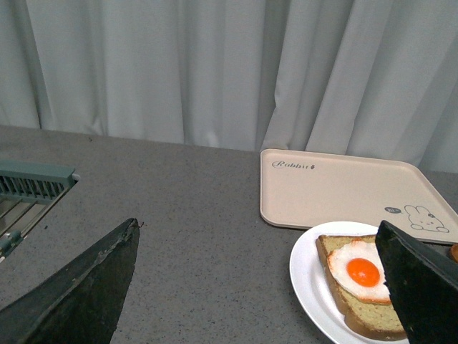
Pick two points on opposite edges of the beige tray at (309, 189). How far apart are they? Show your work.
True size ≈ 38.1 cm
Opposite edges: (260, 186), (449, 205)
Apparent size = sqrt((449 - 260)^2 + (205 - 186)^2) = 190 px
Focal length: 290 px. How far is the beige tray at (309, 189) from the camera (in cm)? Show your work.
Distance = focal length * true size / apparent size = 290 * 38.1 / 190 = 58.2 cm
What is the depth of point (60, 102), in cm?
70.7
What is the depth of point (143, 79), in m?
0.653
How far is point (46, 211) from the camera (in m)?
0.501
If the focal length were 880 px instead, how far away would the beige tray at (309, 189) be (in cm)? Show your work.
Distance = focal length * true size / apparent size = 880 * 38.1 / 190 = 176.5 cm
